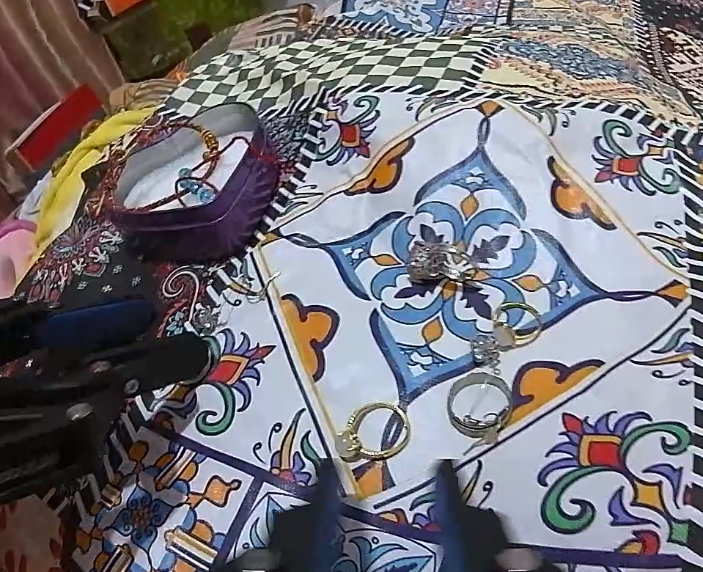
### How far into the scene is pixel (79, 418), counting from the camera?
Around 0.100 m

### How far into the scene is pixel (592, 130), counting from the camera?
Around 0.187 m

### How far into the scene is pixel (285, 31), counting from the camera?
Around 0.945 m

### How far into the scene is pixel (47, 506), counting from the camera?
Around 0.143 m

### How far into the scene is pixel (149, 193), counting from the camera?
Around 0.225 m

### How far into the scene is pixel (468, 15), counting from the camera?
Around 0.499 m

